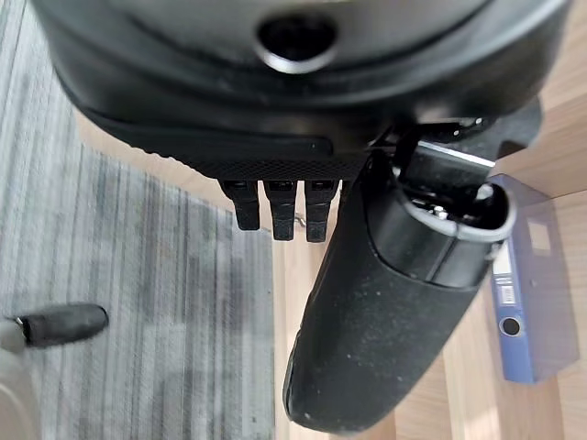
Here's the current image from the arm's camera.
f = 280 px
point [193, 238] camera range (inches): 26
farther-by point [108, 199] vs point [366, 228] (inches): 20
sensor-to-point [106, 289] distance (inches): 22
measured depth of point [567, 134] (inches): 12
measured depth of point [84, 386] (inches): 20
